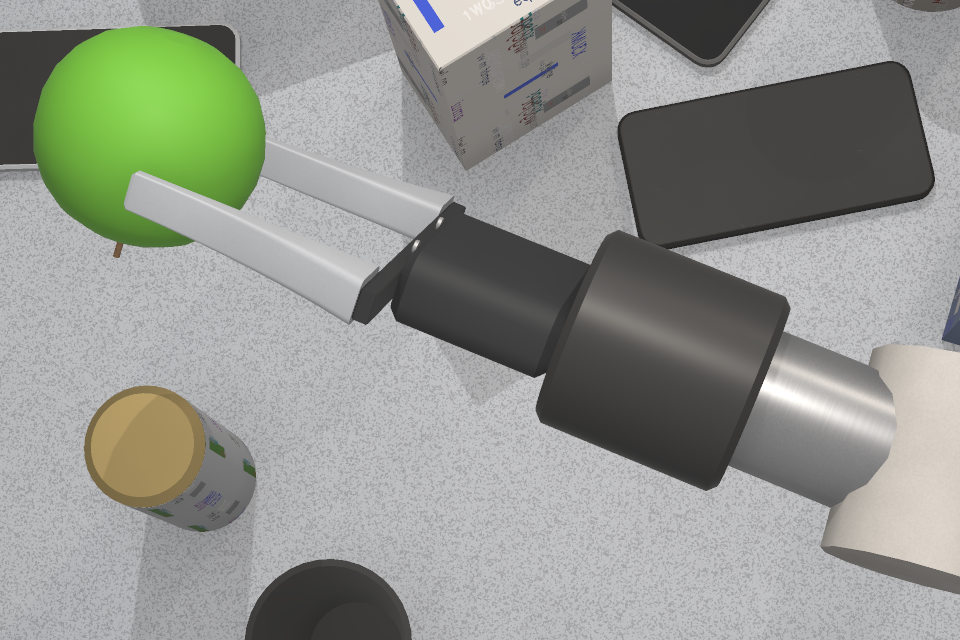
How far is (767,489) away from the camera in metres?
0.968

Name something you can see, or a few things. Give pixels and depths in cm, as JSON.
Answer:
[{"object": "phone", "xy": [775, 155], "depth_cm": 99.1}]

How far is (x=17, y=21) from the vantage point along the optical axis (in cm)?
103.9

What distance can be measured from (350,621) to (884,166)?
1.132ft

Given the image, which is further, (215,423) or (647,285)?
(215,423)

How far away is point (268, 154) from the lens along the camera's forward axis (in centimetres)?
76.4

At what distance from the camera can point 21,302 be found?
3.313 ft

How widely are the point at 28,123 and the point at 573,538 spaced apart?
34.9 cm

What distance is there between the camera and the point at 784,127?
99.3 centimetres

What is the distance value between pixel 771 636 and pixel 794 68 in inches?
11.20

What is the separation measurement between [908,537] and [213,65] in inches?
11.46

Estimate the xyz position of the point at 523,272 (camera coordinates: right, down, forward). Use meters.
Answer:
(0.015, -0.017, 0.700)

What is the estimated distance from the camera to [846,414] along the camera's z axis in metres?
0.675

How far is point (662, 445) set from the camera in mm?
681

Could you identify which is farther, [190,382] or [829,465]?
[190,382]

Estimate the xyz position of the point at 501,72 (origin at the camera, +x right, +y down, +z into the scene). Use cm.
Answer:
(1.0, -11.2, 89.7)

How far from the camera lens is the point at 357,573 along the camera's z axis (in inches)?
34.56

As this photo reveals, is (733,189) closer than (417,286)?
No
